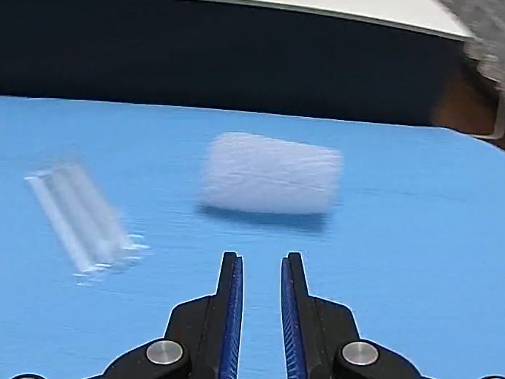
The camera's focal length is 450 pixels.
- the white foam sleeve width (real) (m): 0.050
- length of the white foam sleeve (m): 0.085
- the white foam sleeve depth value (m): 0.282
